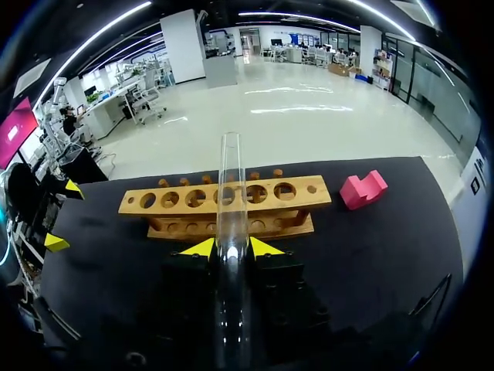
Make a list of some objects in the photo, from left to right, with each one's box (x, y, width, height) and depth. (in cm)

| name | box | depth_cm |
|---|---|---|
| wooden test tube rack | [119, 169, 212, 73] | 14.4 |
| white office chair | [133, 69, 34, 55] | 234.4 |
| white office chair | [274, 47, 13, 15] | 471.6 |
| white desk | [285, 47, 17, 16] | 452.4 |
| white office chair | [302, 49, 8, 15] | 450.3 |
| white office chair | [308, 46, 8, 19] | 419.9 |
| white office chair | [315, 49, 13, 18] | 425.6 |
| cardboard box | [328, 63, 21, 14] | 387.5 |
| pink block | [340, 170, 47, 40] | 19.2 |

